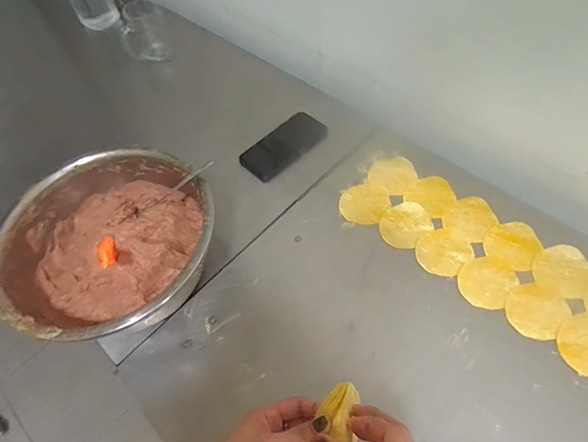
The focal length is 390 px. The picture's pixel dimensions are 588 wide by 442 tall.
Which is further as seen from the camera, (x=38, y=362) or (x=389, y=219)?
(x=38, y=362)

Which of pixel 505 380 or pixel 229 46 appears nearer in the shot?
pixel 505 380

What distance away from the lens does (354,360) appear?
0.507 meters

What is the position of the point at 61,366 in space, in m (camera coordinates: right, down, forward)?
(-0.756, 0.474, 1.259)

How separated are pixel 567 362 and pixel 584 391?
0.034 m

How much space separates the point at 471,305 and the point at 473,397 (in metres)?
0.120

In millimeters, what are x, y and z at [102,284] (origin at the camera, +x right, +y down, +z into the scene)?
(-251, 84, 509)

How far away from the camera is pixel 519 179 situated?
24.77 inches

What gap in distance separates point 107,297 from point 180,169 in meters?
0.199

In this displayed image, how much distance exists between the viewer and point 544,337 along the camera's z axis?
1.656ft

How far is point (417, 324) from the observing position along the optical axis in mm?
530

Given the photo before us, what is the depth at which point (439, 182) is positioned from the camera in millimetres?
651

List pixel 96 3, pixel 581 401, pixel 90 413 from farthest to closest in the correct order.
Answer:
1. pixel 90 413
2. pixel 96 3
3. pixel 581 401

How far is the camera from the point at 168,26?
88.9cm

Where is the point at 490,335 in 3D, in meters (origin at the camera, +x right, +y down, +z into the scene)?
(0.260, 0.151, 0.513)

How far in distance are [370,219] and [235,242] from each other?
21.9 centimetres

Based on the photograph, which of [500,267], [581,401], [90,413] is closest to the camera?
[581,401]

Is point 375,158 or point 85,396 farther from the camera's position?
point 85,396

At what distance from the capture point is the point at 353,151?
688mm

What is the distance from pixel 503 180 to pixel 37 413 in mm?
1434

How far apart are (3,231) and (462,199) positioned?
0.674m

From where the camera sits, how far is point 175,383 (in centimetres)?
50.7

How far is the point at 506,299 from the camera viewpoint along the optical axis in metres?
0.536
